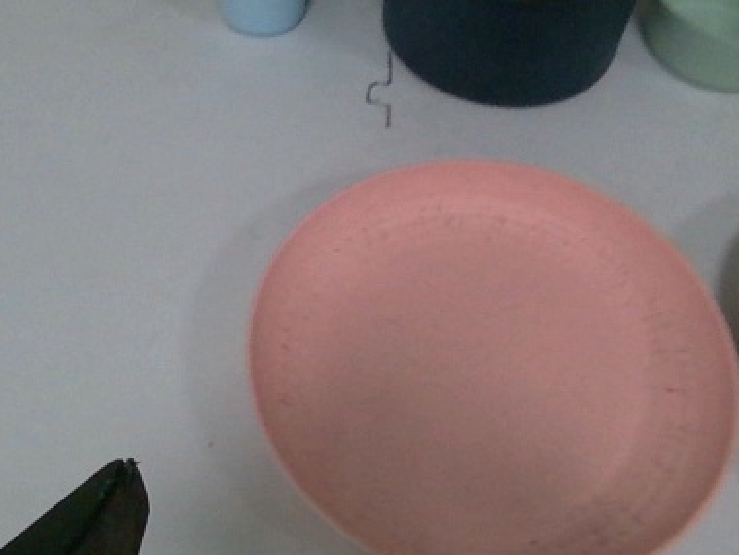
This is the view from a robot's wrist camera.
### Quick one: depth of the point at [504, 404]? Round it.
approx. 37 cm

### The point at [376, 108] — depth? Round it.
approx. 49 cm

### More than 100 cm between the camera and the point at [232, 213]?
no

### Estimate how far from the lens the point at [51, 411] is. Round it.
approx. 36 cm

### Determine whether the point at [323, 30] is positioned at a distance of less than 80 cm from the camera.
yes

